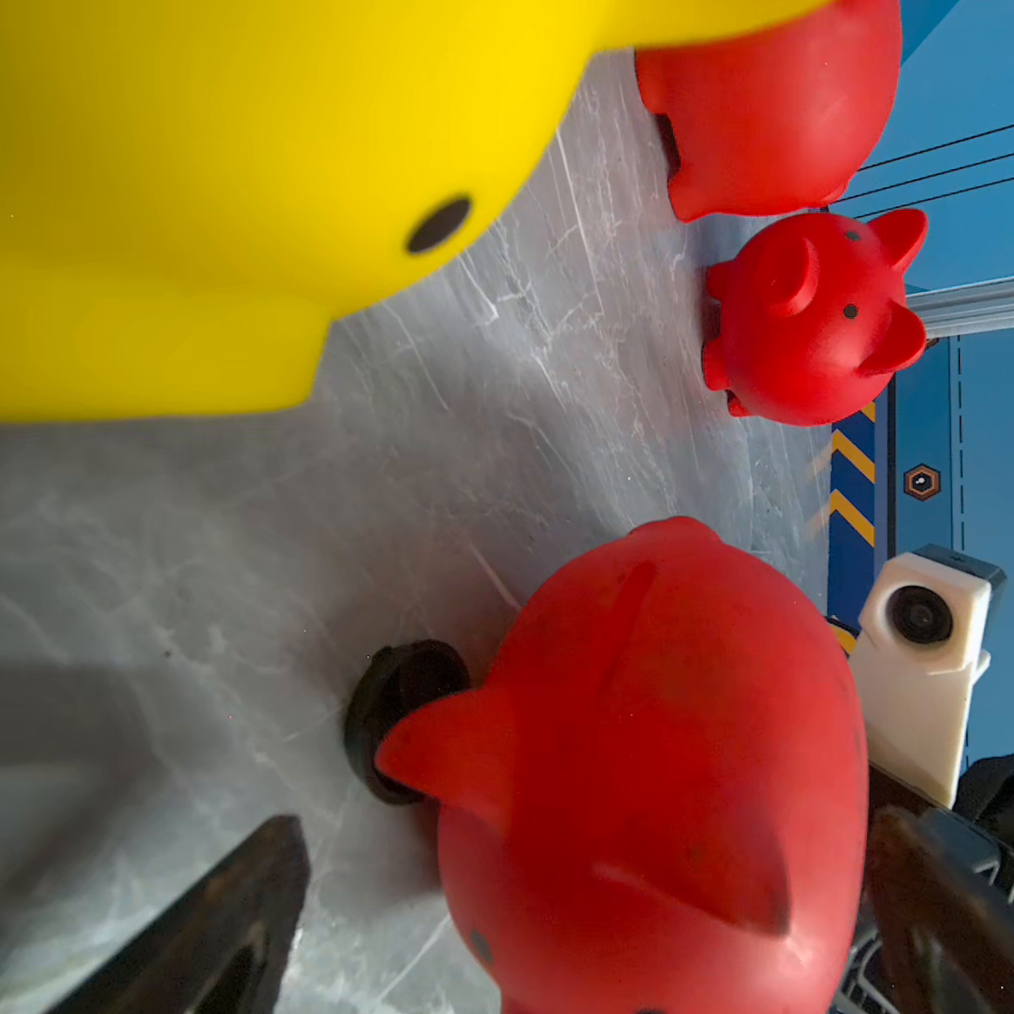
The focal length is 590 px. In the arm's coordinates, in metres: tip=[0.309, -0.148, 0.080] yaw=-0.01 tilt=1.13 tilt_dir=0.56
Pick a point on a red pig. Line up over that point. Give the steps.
Red pig: at (642, 774)
Spot straight below the gripper: (592, 844)
Error right in the picture ~ 0.008 m
Error up in the picture ~ 0.008 m
Picture right, in the arm's axes = (cos(yaw), sin(yaw)) = (cos(-0.01), sin(-0.01)) = (1.000, -0.010)
Picture up, in the arm's axes = (-sin(yaw), cos(yaw)) = (0.010, 1.000)
Move = error right * picture right + error up * picture up = 0.008 * (1.000, -0.010) + 0.008 * (0.010, 1.000) = (0.008, 0.008) m
New position = tip + move = (0.309, -0.148) + (0.008, 0.008) = (0.317, -0.140) m
Length of the move = sqrt(0.008**2 + 0.008**2) = 0.011 m
Lined up already (within 0.02 m)? 0.011 < 0.02, so yes
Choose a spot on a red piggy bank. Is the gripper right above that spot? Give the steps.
Red piggy bank: at (822, 328)
Spot straight below the gripper: (592, 844)
Error right in the picture ~ 0.216 m
Error up in the picture ~ 0.142 m
Picture right, in the arm's axes = (cos(yaw), sin(yaw)) = (cos(-0.01), sin(-0.01)) = (1.000, -0.010)
Picture up, in the arm's axes = (-sin(yaw), cos(yaw)) = (0.010, 1.000)
Move = error right * picture right + error up * picture up = 0.216 * (1.000, -0.010) + 0.142 * (0.010, 1.000) = (0.217, 0.140) m
New position = tip + move = (0.309, -0.148) + (0.217, 0.140) = (0.526, -0.008) m
Length of the move = sqrt(0.217**2 + 0.140**2) = 0.258 m
Lined up (within 0.02 m)? 0.258 >= 0.02, so no
